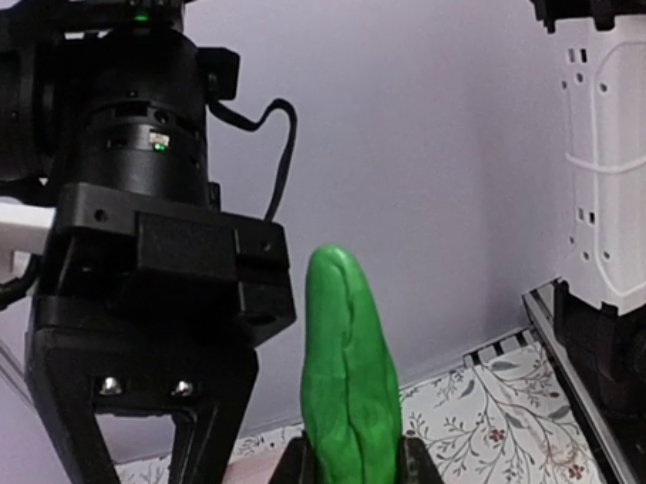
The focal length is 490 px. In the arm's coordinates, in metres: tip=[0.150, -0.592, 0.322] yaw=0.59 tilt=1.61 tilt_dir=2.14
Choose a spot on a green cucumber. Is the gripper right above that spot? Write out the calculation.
Green cucumber: at (350, 396)
Spot straight below the gripper: (355, 456)
Gap right in the image ≈ 0.008 m
Gap up in the image ≈ -0.004 m
Image right, in the arm's axes = (cos(yaw), sin(yaw)) = (cos(0.59), sin(0.59)) = (0.831, 0.556)
Image up, in the arm's axes = (-sin(yaw), cos(yaw)) = (-0.556, 0.831)
Move = gap right * image right + gap up * image up = 0.008 * (0.831, 0.556) + (-0.004) * (-0.556, 0.831) = (0.009, 0.001) m
Goal = tip + move = (0.150, -0.592) + (0.009, 0.001) = (0.159, -0.591) m
Length of the move = sqrt(0.009^2 + 0.001^2) = 0.009 m
Lined up (within 0.02 m)? 0.009 < 0.02, so yes
